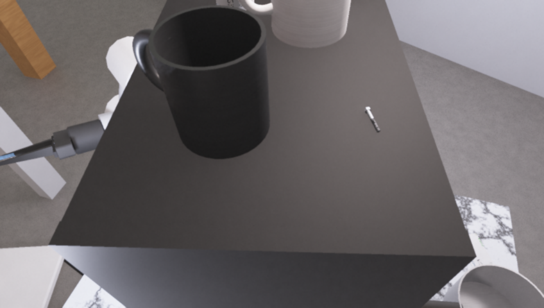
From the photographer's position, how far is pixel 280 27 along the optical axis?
0.343m

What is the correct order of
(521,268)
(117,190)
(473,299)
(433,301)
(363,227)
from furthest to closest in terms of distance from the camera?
(521,268), (473,299), (433,301), (117,190), (363,227)

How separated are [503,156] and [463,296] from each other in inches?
70.73

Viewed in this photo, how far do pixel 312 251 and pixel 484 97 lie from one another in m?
2.821

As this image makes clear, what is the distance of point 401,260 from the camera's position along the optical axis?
8.32 inches

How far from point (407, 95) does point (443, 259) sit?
0.145 meters

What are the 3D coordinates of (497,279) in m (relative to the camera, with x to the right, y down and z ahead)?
(0.485, 0.270, 0.732)

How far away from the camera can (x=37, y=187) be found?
196.2cm

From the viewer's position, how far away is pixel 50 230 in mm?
1919

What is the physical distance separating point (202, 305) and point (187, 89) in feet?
0.659

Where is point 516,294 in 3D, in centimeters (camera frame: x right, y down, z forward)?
(51.6, 29.7, 71.9)

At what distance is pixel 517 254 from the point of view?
1762mm

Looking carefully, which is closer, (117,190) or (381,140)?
(117,190)

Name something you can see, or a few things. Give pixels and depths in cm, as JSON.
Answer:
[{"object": "mug", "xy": [215, 94], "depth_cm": 20.8}, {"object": "bolt", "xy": [372, 119], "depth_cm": 27.3}]

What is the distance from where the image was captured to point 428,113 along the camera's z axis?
2428 mm

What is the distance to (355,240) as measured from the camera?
0.211m

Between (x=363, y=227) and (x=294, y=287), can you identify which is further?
(x=294, y=287)

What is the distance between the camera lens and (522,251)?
1.770m
